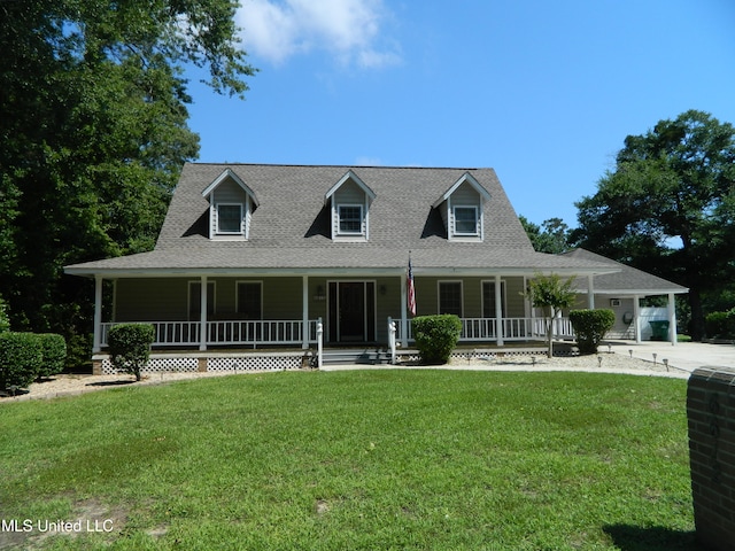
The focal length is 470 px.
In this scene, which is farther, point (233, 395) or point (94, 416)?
point (233, 395)

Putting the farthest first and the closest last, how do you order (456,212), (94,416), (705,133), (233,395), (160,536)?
(705,133) > (456,212) > (233,395) > (94,416) > (160,536)

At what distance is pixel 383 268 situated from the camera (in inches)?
597

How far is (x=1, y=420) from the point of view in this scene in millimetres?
8070

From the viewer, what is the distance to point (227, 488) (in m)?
4.63

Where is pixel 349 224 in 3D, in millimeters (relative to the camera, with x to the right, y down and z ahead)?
(-681, -1954, 18141)

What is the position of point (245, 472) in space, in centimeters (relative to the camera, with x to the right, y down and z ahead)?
(-130, 209, 504)

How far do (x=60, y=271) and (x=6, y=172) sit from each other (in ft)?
11.2

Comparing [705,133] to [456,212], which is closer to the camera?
[456,212]

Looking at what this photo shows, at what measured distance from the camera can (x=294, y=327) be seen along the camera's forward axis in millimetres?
16828

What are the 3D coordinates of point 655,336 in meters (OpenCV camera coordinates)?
(17.43, 3.72, 28.75)

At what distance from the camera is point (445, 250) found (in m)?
17.8

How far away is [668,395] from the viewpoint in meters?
8.55

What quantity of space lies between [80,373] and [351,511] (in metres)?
14.2

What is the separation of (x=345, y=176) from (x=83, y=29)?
10.1 meters

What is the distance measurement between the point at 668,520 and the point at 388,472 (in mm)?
2476

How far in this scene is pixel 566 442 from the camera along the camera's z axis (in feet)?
19.2

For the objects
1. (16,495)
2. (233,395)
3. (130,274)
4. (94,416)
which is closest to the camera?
(16,495)

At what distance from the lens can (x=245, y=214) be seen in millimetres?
17578

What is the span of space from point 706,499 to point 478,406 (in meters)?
4.43

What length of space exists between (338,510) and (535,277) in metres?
13.9

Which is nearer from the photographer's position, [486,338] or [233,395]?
[233,395]

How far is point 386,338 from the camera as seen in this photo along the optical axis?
17469 mm
